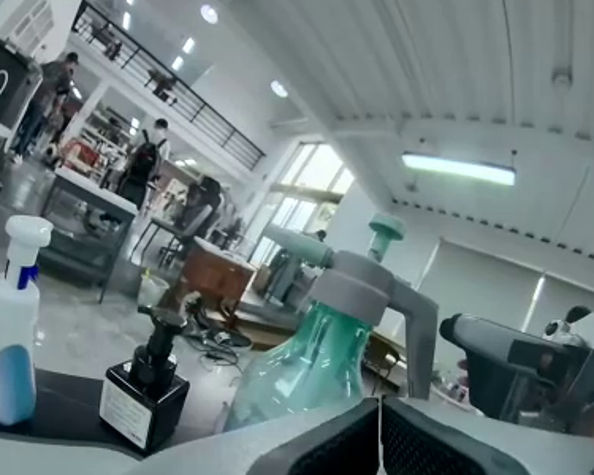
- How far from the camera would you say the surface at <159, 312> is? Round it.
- 23 cm
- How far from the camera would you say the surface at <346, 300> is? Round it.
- 19 cm
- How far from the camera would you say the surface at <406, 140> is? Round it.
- 260 cm
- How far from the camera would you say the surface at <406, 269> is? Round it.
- 361 cm
